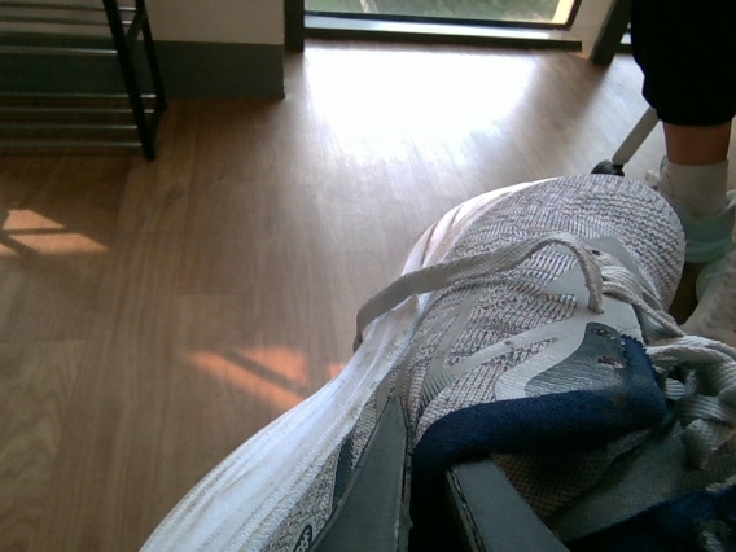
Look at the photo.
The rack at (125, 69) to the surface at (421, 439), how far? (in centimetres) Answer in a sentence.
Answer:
It comes to 95.7 cm.
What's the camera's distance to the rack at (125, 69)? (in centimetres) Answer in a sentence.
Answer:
It's 86.4 cm away.
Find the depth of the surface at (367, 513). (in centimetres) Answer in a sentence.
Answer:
The camera is 6.6 cm from the surface at (367, 513).
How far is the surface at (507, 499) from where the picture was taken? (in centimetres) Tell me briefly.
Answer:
6.8 cm, roughly.
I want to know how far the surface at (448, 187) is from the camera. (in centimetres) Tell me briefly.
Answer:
Somewhere near 100.7 cm.
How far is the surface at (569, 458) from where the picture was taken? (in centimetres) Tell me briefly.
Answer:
Maybe 8.7 cm.
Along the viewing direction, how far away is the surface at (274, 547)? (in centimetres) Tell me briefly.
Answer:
Depth: 10.1 cm.
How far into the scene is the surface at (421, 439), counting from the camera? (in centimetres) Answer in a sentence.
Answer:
The depth is 8.0 cm.
